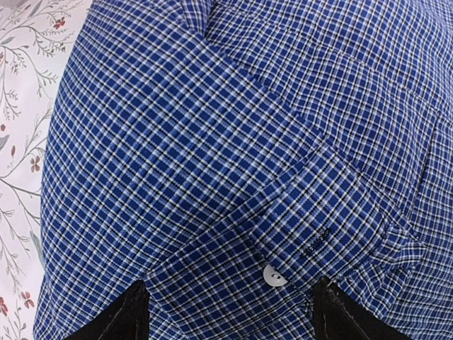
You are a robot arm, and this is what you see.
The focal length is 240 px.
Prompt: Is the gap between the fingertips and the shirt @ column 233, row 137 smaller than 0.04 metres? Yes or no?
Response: No.

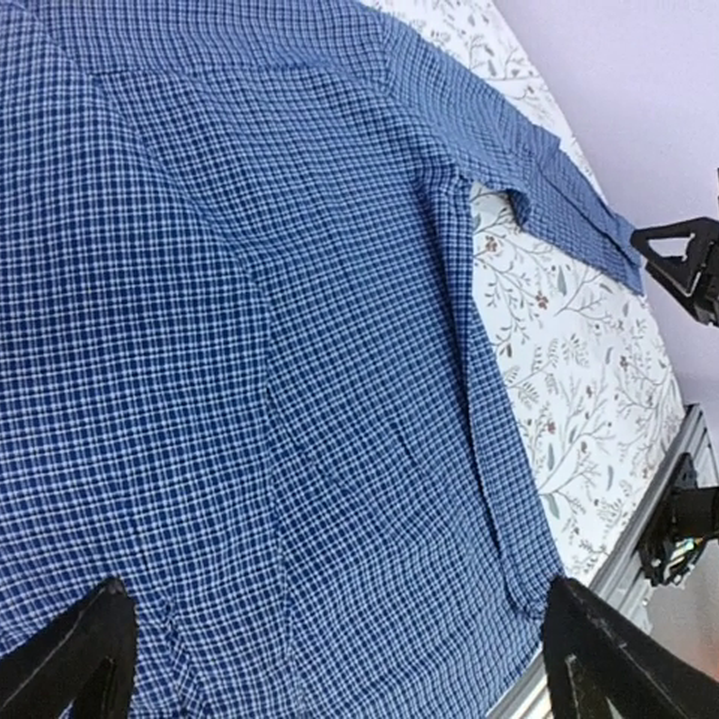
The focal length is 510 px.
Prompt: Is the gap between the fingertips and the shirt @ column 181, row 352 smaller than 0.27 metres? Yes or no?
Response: Yes.

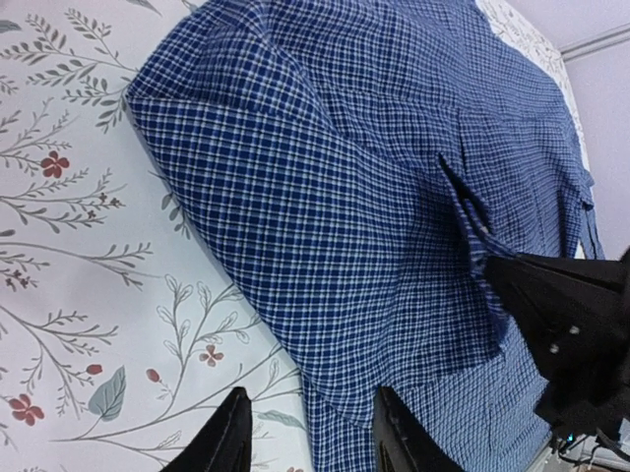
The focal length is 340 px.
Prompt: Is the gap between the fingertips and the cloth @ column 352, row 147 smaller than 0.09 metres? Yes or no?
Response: No.

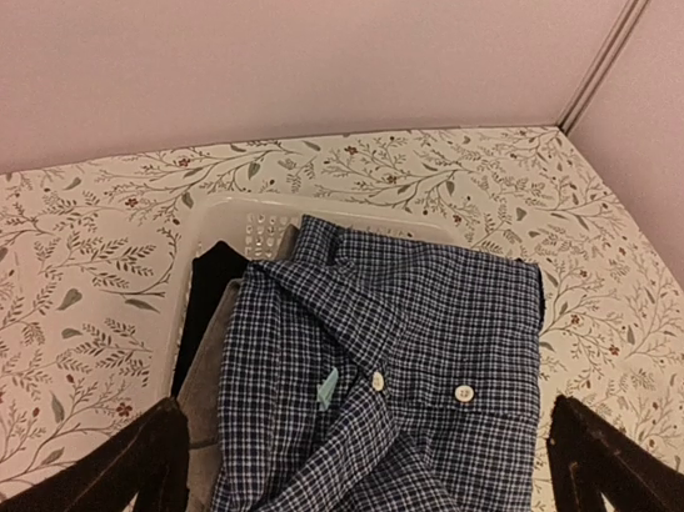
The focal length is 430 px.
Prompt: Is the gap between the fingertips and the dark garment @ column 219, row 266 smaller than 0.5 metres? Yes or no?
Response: Yes.

